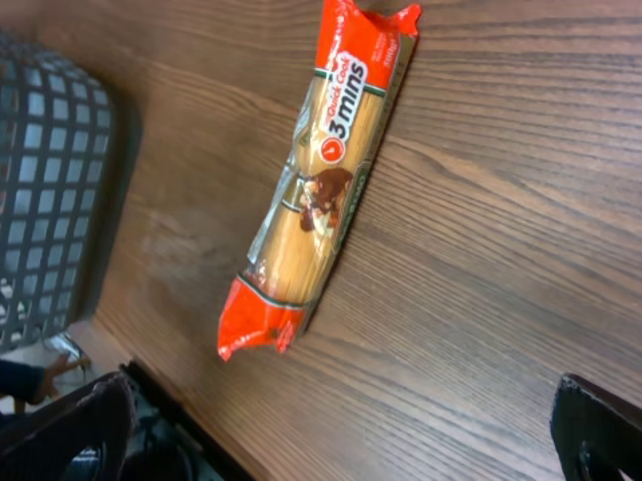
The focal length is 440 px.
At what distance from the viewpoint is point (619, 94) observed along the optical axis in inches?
9.80

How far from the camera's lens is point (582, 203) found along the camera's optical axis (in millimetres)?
263

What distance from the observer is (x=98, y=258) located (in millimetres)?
576

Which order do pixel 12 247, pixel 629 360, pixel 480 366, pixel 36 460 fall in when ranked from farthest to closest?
1. pixel 12 247
2. pixel 480 366
3. pixel 629 360
4. pixel 36 460

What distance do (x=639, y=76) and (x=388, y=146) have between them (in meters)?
0.17

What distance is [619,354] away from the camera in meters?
0.25

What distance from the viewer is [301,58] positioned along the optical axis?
38.5cm

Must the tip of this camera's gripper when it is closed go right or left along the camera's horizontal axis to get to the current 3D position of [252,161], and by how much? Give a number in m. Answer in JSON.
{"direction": "left", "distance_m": 0.070}

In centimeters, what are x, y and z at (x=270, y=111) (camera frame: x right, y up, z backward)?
(-4.6, 12.1, -40.8)

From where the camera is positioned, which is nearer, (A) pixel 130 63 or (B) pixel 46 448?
(B) pixel 46 448

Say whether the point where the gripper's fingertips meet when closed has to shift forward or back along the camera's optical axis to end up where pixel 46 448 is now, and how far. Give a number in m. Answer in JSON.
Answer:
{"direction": "back", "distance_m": 0.025}

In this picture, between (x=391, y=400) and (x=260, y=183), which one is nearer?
(x=391, y=400)

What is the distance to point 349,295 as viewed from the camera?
14.43 inches

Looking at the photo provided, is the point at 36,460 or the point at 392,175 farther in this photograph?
the point at 392,175

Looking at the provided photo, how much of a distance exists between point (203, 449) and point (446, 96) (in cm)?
41.9

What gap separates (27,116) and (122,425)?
437mm

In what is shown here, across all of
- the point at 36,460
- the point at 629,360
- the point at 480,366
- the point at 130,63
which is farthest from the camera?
the point at 130,63

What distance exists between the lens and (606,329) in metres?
0.26

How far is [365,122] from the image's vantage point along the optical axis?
0.32m

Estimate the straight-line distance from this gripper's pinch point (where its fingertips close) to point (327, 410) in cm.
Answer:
31.5

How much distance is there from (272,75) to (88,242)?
1.058ft

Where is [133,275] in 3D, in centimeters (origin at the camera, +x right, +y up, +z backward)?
(-23.6, -4.5, -55.7)

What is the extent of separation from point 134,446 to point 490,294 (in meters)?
0.38

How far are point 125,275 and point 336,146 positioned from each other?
38.2 centimetres

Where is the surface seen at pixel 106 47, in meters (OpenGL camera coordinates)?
(-0.277, 0.250, -0.569)

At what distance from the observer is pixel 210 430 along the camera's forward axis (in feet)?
1.58

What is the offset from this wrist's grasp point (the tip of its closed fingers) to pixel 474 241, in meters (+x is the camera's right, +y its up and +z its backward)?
(0.105, 0.034, -0.208)
